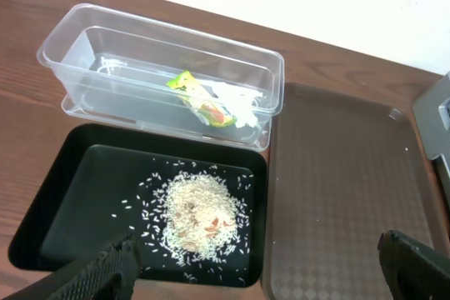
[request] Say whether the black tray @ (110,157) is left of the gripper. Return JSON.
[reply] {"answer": true}
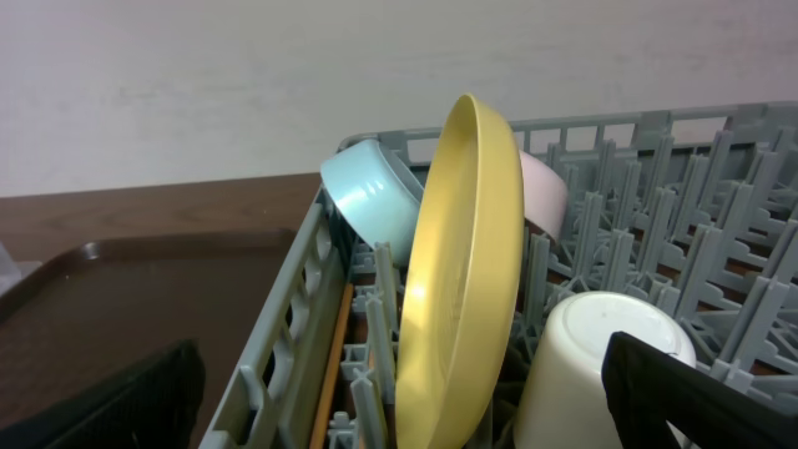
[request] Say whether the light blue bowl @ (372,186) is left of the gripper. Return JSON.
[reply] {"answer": true}
